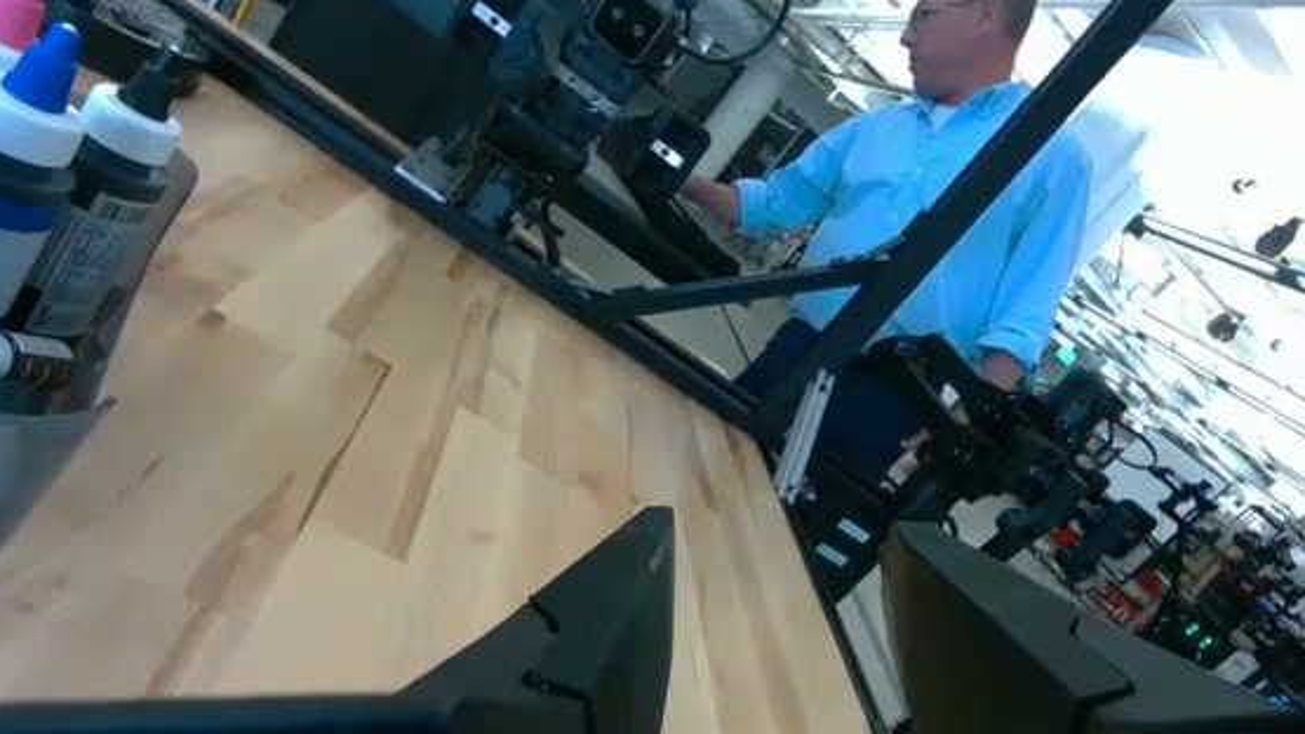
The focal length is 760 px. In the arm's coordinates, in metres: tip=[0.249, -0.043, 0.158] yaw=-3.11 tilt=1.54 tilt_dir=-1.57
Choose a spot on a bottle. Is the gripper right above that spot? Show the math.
Bottle: pixel (17, 121)
Going straight down, the gripper lands: below the picture
Error right in the picture: about -0.178 m
Error up in the picture: about 0.109 m
Picture right, in the arm's axes = (cos(yaw), sin(yaw)) = (cos(-3.11), sin(-3.11)) = (-1.000, -0.032)
Picture up, in the arm's axes = (-sin(yaw), cos(yaw)) = (0.032, -1.000)
Move = error right * picture right + error up * picture up = -0.178 * (-1.000, -0.032) + 0.109 * (0.032, -1.000) = (0.181, -0.103) m
Goal = tip + move = (0.249, -0.043) + (0.181, -0.103) = (0.430, -0.146) m
Distance to move = sqrt(0.181^2 + (-0.103)^2) = 0.208 m
Lined up (within 0.02 m)? 0.208 >= 0.02, so no
